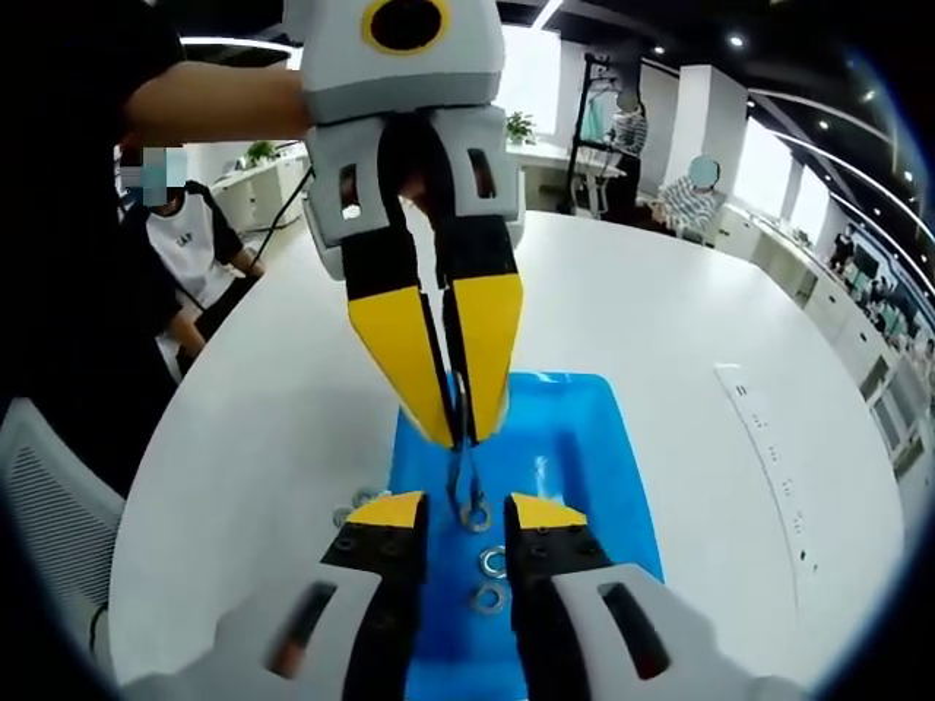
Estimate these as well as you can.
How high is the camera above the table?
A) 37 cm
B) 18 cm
B) 18 cm
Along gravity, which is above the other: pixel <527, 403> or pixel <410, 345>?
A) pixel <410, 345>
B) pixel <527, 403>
A) pixel <410, 345>
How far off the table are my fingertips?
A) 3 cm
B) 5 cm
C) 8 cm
B) 5 cm
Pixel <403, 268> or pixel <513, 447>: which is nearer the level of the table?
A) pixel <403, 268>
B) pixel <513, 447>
B) pixel <513, 447>
